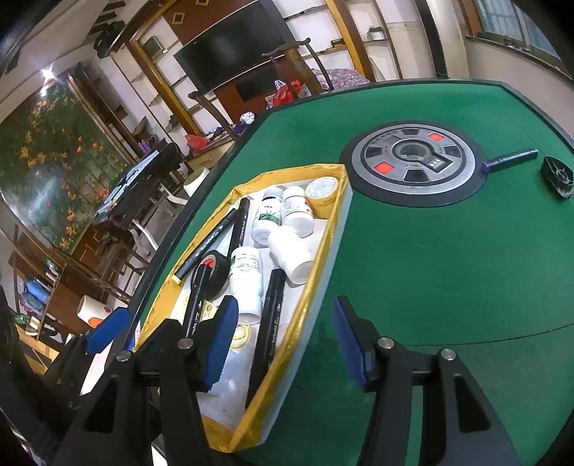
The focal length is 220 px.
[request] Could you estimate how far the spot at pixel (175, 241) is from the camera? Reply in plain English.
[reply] The estimated depth of the spot at pixel (175, 241) from the camera is 371 millimeters.
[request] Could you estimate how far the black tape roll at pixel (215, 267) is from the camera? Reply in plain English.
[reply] The estimated depth of the black tape roll at pixel (215, 267) from the camera is 235 millimeters.
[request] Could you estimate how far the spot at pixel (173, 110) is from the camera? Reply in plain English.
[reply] The estimated depth of the spot at pixel (173, 110) from the camera is 2222 millimeters.
